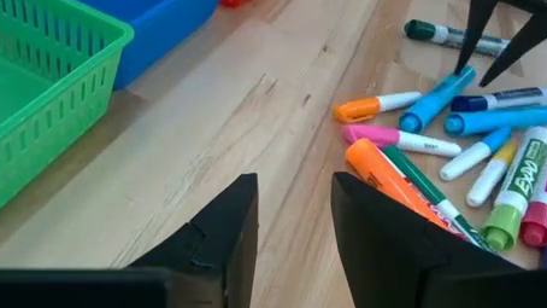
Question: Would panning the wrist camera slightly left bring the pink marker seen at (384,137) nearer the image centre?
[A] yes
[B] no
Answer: [B]

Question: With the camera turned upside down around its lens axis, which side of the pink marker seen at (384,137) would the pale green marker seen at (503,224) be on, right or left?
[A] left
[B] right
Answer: [A]

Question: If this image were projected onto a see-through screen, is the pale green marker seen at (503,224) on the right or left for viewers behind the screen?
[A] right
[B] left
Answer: [B]

